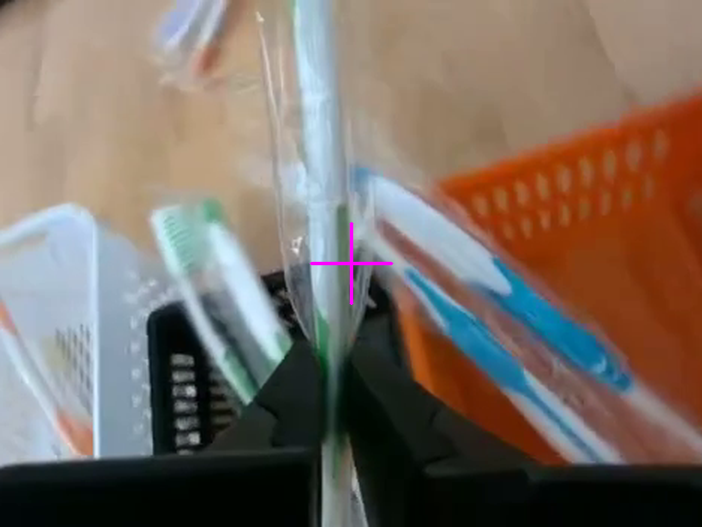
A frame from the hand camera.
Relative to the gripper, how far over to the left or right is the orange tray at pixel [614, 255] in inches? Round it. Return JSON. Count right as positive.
{"right_in": 5}
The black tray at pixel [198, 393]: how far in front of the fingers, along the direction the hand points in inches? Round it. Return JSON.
{"answer_in": 4}
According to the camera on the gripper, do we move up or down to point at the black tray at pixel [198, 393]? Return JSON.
{"answer": "down"}
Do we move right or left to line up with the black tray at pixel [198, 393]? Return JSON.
{"answer": "left"}
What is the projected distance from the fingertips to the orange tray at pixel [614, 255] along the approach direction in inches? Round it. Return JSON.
{"answer_in": 3}
